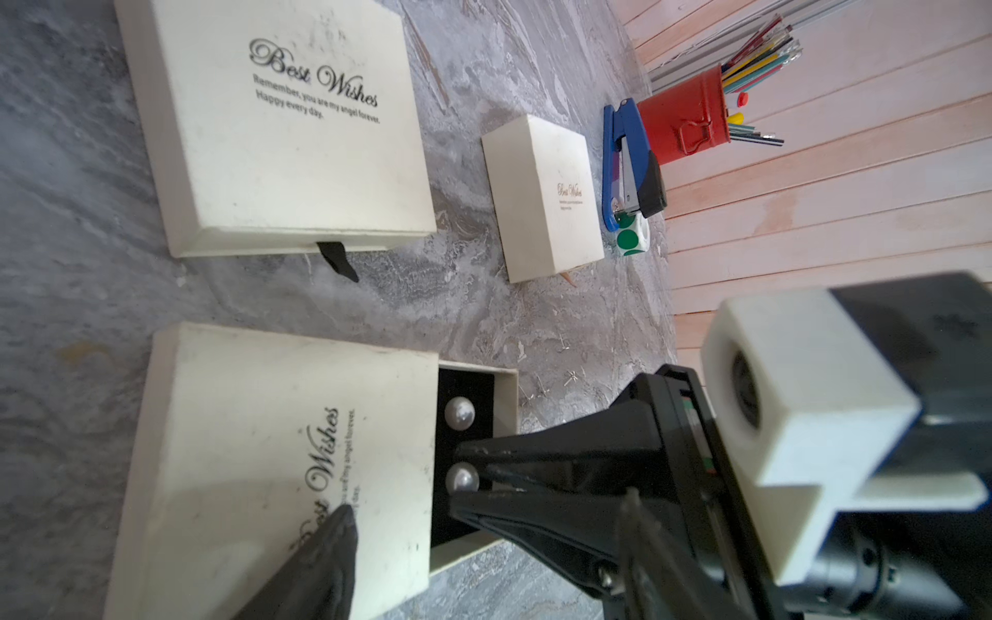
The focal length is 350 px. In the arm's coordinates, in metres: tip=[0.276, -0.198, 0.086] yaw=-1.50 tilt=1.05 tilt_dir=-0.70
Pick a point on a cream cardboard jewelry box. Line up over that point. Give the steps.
Cream cardboard jewelry box: at (274, 87)
Going straight down, the gripper lands at: (408, 492)
Gap right in the image ≈ -0.054 m
Gap up in the image ≈ 0.108 m
Image right, in the arm's axes = (cos(yaw), sin(yaw)) = (cos(-1.50), sin(-1.50)) = (0.071, -0.997)
Image up, in the arm's axes = (-sin(yaw), cos(yaw)) = (0.997, 0.071)
Move = gap right × image right + gap up × image up = -0.054 × (0.071, -0.997) + 0.108 × (0.997, 0.071) = (0.104, 0.062) m
Target = tip + move = (0.276, -0.198) + (0.104, 0.062) = (0.380, -0.136) m
Distance to move = √(0.104² + 0.062²) = 0.121 m
Already lined up (within 0.02 m)? 0.121 ≥ 0.02, so no
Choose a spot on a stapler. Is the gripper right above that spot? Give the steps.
Stapler: at (632, 175)
Going straight down, the gripper lands at: (408, 492)
Gap right in the image ≈ 0.290 m
Gap up in the image ≈ 0.252 m
Image right, in the arm's axes = (cos(yaw), sin(yaw)) = (cos(-1.50), sin(-1.50)) = (0.071, -0.997)
Image up, in the arm's axes = (-sin(yaw), cos(yaw)) = (0.997, 0.071)
Move = gap right × image right + gap up × image up = 0.290 × (0.071, -0.997) + 0.252 × (0.997, 0.071) = (0.272, -0.271) m
Target = tip + move = (0.276, -0.198) + (0.272, -0.271) = (0.548, -0.469) m
Distance to move = √(0.272² + (-0.271)²) = 0.384 m
Lined up (within 0.02 m)? 0.384 ≥ 0.02, so no
